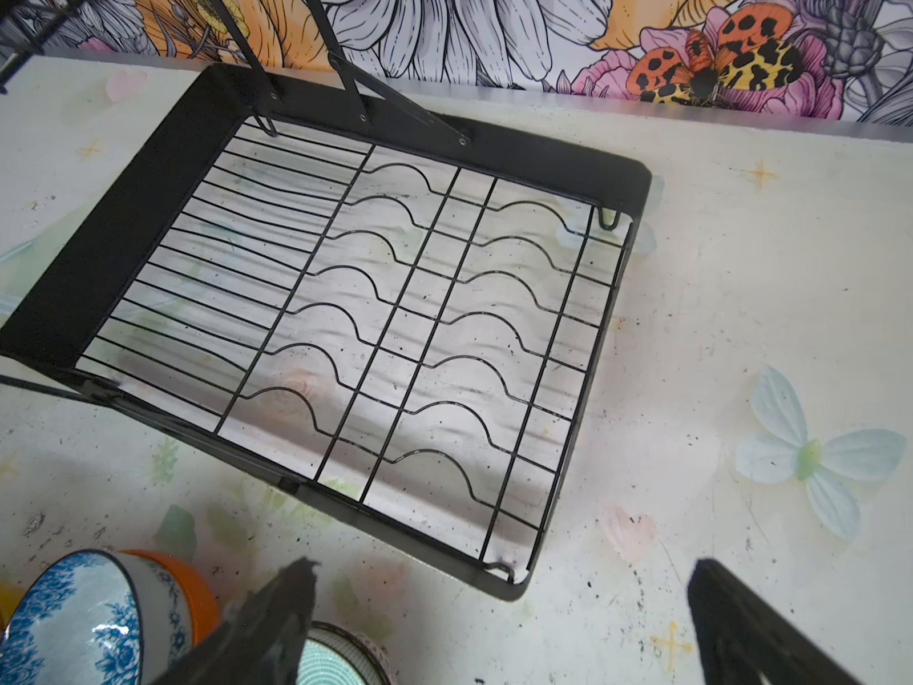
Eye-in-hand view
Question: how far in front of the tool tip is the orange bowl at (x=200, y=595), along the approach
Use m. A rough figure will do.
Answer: 0.09 m more.

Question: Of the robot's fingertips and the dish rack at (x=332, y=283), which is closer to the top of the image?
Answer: The dish rack at (x=332, y=283) is nearer the top of the image than the robot's fingertips.

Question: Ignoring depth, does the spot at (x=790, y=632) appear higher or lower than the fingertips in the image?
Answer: The spot at (x=790, y=632) is lower in the image.

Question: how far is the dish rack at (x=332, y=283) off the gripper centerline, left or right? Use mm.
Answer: Just about 142 mm to the left.

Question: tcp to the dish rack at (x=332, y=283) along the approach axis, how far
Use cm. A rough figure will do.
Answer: Something like 26 cm.

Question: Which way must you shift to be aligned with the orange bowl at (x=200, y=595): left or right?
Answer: Confirmed: left.

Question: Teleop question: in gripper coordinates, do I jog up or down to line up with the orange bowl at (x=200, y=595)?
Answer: It's down in the gripper's frame.

